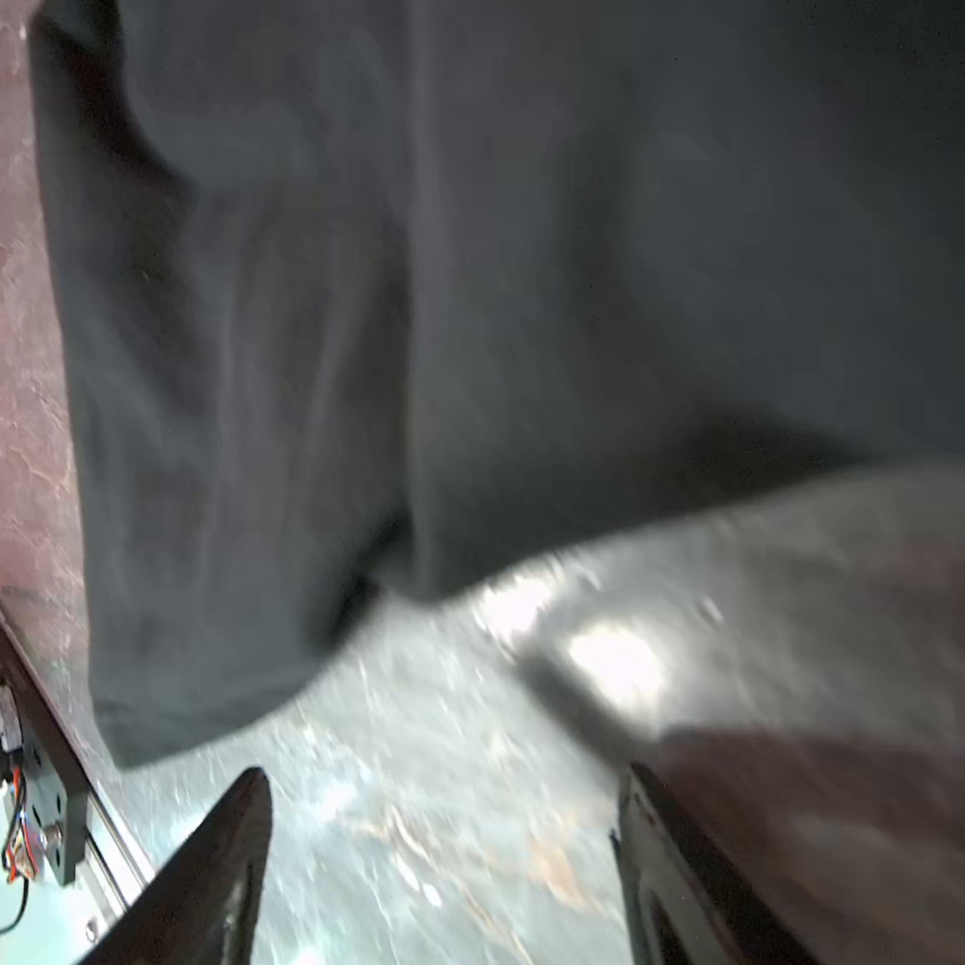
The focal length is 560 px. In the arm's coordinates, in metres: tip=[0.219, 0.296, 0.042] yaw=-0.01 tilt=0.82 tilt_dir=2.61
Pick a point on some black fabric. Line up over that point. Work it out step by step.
Black fabric: at (620, 254)
Going straight down, the gripper lands at: (513, 743)
Offset right in the image: about 0.026 m
Offset up in the image: about 0.081 m
Image right, in the arm's axes = (cos(yaw), sin(yaw)) = (cos(-0.01), sin(-0.01)) = (1.000, -0.010)
Image up, in the arm's axes = (-sin(yaw), cos(yaw)) = (0.010, 1.000)
Move = offset right * image right + offset up * image up = 0.026 * (1.000, -0.010) + 0.081 * (0.010, 1.000) = (0.027, 0.081) m
Goal = tip + move = (0.219, 0.296) + (0.027, 0.081) = (0.246, 0.377) m
Length of the move = sqrt(0.027^2 + 0.081^2) = 0.085 m
Lined up to begin with (within 0.02 m)? 0.085 >= 0.02, so no
